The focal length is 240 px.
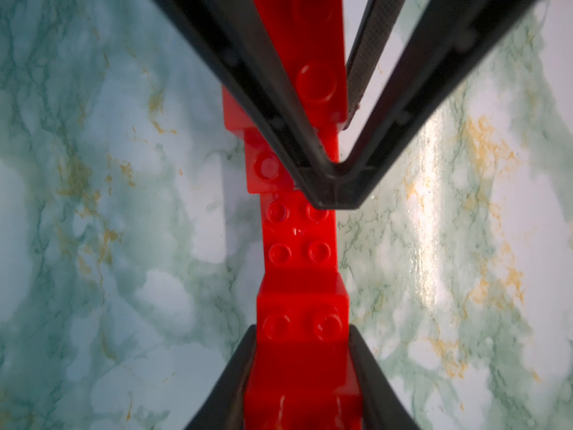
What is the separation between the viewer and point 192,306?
0.484 ft

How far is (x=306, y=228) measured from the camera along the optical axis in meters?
0.090

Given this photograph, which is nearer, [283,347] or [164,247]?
[283,347]

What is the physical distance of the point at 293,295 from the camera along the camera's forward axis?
8.0 centimetres

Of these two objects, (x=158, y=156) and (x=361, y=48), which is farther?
(x=158, y=156)

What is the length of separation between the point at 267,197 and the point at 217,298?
84 mm

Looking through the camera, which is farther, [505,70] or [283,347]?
[505,70]

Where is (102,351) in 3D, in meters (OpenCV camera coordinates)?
(-0.108, 0.075, 0.151)

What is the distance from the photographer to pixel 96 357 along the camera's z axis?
15.2 centimetres

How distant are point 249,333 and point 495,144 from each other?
0.533 ft

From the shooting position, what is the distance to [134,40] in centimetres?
12.9

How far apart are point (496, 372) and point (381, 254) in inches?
4.14

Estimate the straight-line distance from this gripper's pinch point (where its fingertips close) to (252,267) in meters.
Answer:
0.055

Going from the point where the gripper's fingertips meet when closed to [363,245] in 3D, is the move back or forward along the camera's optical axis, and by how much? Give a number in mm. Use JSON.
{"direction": "forward", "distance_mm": 44}

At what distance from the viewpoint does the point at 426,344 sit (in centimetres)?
14.9

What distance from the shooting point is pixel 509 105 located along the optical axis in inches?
5.14

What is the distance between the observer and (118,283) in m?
0.146

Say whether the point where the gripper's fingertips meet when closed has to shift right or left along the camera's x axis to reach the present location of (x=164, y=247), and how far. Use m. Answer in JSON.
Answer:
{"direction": "left", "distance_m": 0.075}

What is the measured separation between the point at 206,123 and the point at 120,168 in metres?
0.054

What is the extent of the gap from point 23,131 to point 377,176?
18.5 cm

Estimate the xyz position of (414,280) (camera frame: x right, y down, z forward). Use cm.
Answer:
(7.8, 3.7, 14.4)

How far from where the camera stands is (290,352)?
0.254 feet

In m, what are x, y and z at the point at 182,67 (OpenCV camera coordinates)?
(-0.057, -0.076, 0.130)

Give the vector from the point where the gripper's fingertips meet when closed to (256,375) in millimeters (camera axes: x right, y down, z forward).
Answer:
(-13, -3, -26)

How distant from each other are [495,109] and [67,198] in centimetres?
24.8
